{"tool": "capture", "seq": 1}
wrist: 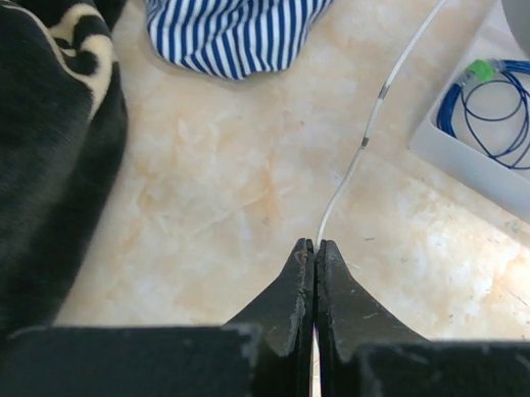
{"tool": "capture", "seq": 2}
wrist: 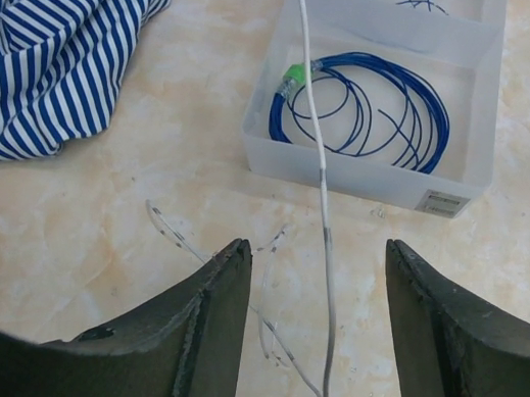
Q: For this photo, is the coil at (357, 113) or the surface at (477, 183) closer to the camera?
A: surface at (477, 183)
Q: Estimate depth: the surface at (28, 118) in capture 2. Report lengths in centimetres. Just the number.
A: 35.1
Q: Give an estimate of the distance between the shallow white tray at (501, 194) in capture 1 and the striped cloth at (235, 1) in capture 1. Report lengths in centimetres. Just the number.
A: 26.1
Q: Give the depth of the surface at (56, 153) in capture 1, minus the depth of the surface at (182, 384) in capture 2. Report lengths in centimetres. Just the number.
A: 19.0
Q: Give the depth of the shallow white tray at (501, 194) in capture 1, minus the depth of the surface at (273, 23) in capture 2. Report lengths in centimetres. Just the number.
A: -8.7
